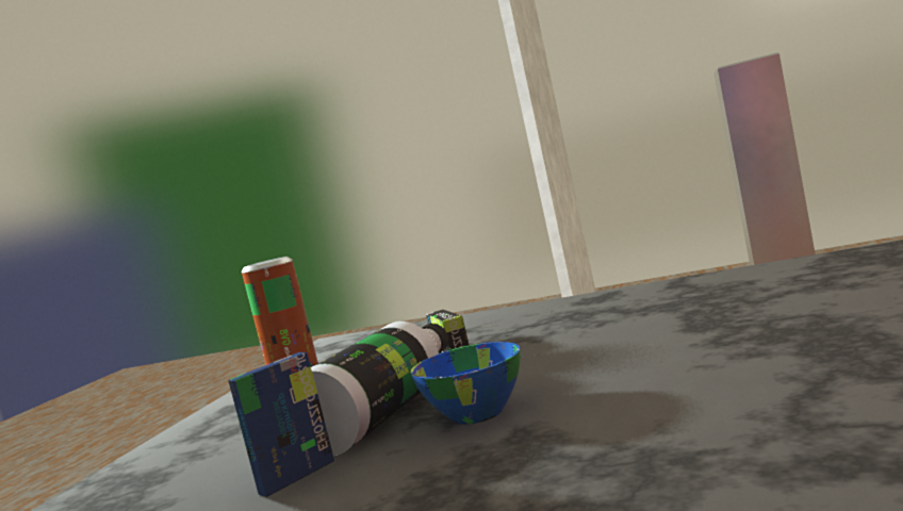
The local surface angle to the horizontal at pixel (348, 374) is 44°.
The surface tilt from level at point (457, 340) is 90°.
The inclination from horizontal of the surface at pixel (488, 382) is 72°.
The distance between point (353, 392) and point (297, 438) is 5 cm.
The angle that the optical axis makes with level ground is 6°.
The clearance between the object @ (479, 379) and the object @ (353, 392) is 2 cm.
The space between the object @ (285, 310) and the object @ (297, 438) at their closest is 24 cm.
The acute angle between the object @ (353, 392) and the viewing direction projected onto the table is 26°.
